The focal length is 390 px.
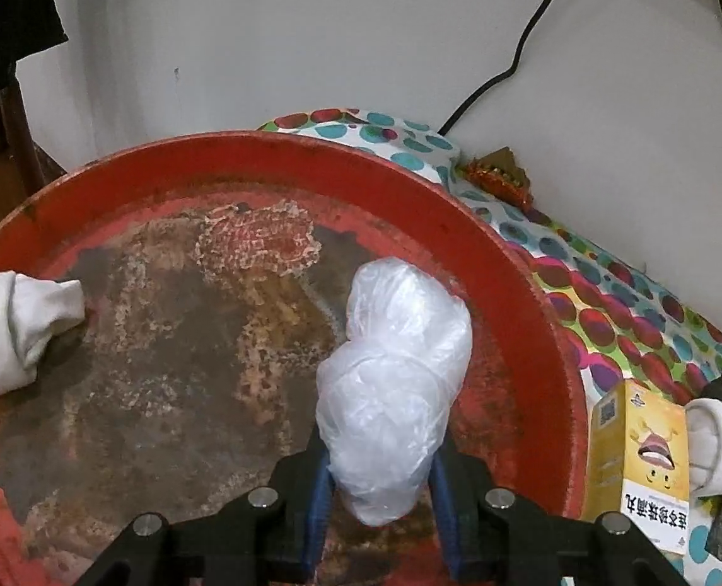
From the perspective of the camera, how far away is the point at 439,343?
116 millimetres

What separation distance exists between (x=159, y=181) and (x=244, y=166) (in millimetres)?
63

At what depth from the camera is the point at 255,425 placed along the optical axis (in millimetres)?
150

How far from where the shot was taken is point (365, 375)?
0.104 meters

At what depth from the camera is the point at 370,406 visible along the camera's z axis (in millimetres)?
97

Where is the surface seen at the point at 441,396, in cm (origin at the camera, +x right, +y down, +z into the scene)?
(2.3, 2.9, 10.4)

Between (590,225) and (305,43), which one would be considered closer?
(590,225)

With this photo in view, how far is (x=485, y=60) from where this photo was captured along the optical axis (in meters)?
0.271

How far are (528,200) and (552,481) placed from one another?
0.828 ft

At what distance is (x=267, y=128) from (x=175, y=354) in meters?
0.216

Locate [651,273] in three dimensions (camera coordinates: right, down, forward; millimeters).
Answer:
(261, -22, 278)

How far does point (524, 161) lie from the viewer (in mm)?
305

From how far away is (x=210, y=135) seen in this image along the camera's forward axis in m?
0.238

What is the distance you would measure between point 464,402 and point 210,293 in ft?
0.459

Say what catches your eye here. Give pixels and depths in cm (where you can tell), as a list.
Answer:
- yellow box (639, 452): 12.9 cm
- crumpled clear plastic bag (400, 364)
- worn red round tray (502, 326): 19.2 cm

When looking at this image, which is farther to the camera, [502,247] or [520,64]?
[520,64]

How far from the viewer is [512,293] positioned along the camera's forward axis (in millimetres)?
189

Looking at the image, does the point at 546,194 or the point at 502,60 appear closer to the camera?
the point at 502,60
